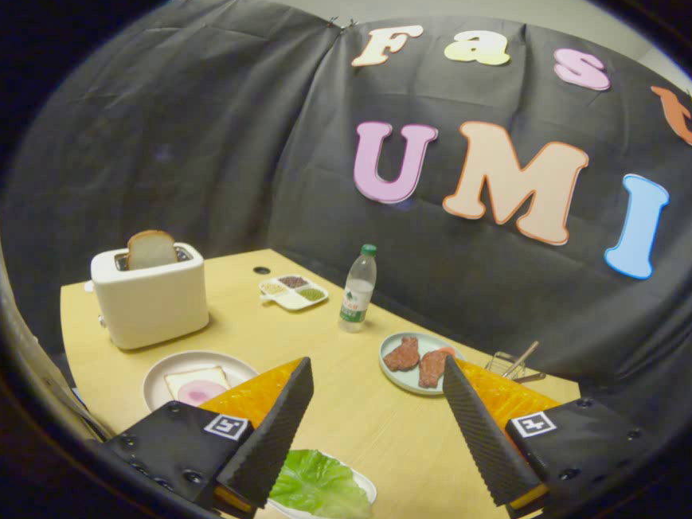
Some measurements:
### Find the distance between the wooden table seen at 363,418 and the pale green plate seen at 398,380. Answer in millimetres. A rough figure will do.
107 mm

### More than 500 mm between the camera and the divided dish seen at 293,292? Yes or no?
Yes

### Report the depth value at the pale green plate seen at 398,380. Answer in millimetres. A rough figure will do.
419 mm

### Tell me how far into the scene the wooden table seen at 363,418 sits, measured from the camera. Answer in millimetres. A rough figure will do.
352 mm

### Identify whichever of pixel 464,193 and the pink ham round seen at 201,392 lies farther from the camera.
Pixel 464,193

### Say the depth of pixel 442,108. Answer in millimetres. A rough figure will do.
589 mm

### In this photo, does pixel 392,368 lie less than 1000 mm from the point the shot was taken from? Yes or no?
Yes

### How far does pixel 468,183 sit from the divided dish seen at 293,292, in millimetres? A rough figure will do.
572 mm

